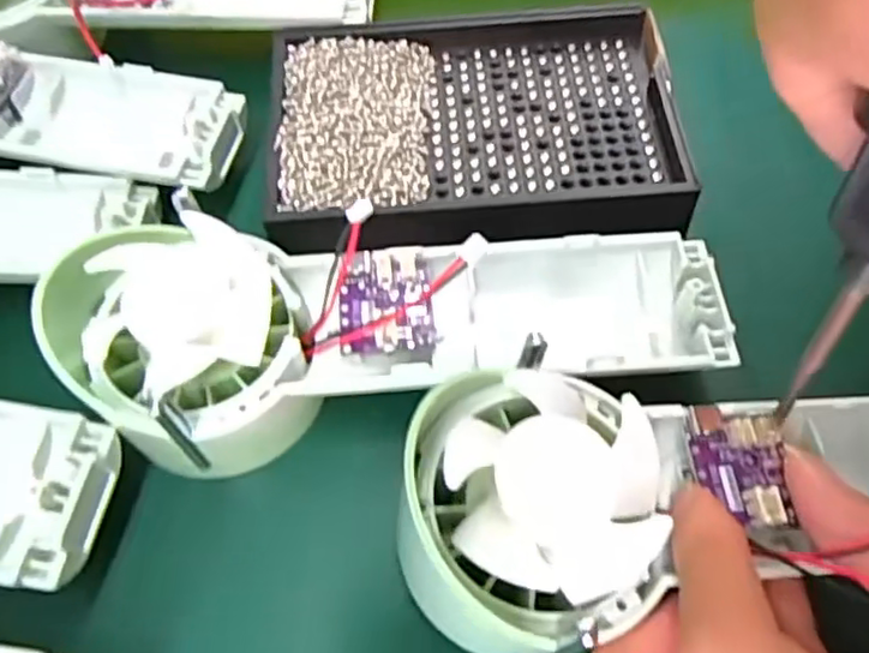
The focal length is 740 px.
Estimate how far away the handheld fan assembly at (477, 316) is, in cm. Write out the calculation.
Edge pixels: (58, 379), (699, 239)
Actual span ≈ 17.4 cm
Span in the image = sqrt((699 - 58)^2 + (379 - 239)^2) = 656 px
Distance from the camera = focal length * actual span / span in the image = 740 * 17.4 / 656 = 19.6 cm
